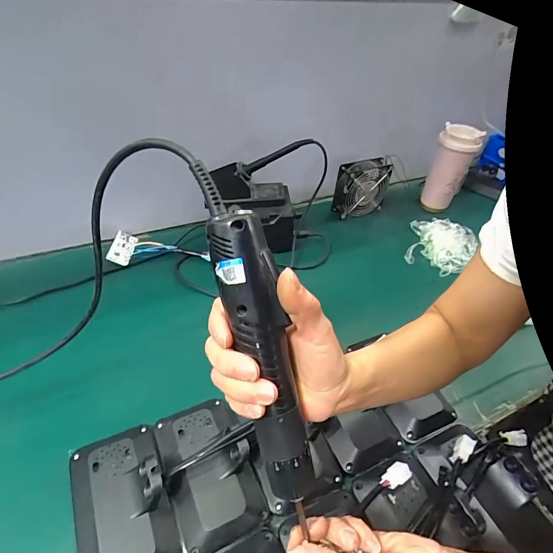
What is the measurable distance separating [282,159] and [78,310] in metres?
0.44

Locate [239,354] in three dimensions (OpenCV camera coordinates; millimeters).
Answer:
(-24, 50, 236)

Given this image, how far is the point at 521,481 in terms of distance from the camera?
0.41 metres

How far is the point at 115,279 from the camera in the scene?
63.9 centimetres

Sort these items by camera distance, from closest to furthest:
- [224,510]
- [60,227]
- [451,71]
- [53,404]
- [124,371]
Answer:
[224,510], [53,404], [124,371], [60,227], [451,71]

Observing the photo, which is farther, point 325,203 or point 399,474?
point 325,203

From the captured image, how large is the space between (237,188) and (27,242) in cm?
44.1

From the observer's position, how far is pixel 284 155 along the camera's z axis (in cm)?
66.7

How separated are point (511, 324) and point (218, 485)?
0.35 metres

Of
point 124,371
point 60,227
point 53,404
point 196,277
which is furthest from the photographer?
point 60,227

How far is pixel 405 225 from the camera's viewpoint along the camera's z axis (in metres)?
0.85

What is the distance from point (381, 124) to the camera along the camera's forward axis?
85.0 cm

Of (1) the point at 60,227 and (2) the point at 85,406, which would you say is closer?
(2) the point at 85,406

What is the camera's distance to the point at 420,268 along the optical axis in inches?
29.21

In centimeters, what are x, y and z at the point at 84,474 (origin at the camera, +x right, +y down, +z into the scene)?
(-21.1, 21.8, 40.4)

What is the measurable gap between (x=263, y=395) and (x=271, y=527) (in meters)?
0.25

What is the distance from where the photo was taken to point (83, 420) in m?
0.49

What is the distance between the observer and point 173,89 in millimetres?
478

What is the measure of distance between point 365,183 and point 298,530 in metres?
0.68

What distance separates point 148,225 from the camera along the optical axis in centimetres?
76.9

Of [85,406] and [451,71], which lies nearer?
[85,406]

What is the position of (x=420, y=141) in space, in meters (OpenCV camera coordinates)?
(0.360, -0.337, 0.917)

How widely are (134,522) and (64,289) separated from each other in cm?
39.5
